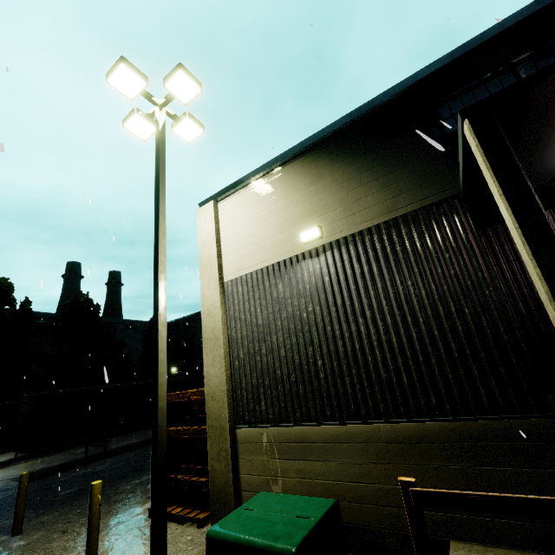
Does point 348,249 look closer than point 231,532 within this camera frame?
No

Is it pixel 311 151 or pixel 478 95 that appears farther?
pixel 311 151

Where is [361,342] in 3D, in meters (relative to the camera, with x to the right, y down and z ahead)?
(1.55, 1.19, 5.13)

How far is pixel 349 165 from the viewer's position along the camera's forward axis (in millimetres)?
6035

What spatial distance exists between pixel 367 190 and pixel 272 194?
2432mm

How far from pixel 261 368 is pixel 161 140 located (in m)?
6.01

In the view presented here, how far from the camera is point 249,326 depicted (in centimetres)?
663

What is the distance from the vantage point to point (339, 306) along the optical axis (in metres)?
5.50

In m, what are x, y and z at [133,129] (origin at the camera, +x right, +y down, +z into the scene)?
(-4.00, -4.12, 7.73)

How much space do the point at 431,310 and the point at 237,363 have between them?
431 cm

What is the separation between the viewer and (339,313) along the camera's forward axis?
547 centimetres

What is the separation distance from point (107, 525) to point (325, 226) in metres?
8.92

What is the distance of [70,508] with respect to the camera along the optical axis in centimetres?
824

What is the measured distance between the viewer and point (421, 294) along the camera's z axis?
4742mm

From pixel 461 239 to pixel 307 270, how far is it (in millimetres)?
2855

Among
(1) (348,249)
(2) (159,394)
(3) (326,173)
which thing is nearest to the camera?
(2) (159,394)

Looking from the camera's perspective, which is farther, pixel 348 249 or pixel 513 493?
pixel 348 249

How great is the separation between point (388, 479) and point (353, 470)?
22.3 inches

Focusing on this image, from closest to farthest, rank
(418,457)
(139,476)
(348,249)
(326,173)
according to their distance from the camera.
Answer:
(418,457), (348,249), (326,173), (139,476)

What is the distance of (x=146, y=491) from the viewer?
346 inches

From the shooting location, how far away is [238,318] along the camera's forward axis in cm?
687

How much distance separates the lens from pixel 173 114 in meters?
7.54

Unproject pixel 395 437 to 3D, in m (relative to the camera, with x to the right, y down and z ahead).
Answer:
(1.92, 2.61, 4.52)
